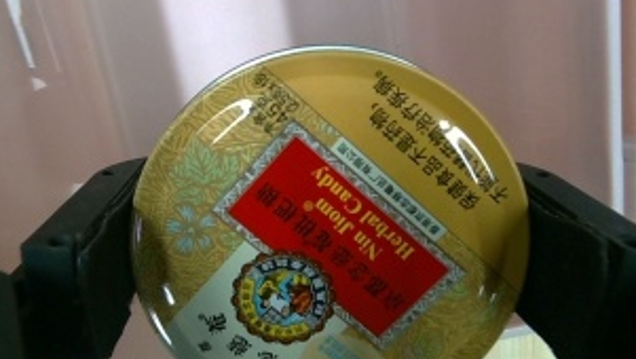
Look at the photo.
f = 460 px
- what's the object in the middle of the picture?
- it's a round gold tin of nin jiom herbal candy.
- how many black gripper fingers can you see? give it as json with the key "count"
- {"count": 2}
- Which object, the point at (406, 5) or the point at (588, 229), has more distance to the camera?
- The point at (406, 5)
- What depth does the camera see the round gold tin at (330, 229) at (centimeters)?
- 6.9 cm
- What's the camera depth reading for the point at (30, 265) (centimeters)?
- 5.9 cm
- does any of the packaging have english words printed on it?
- yes, it does
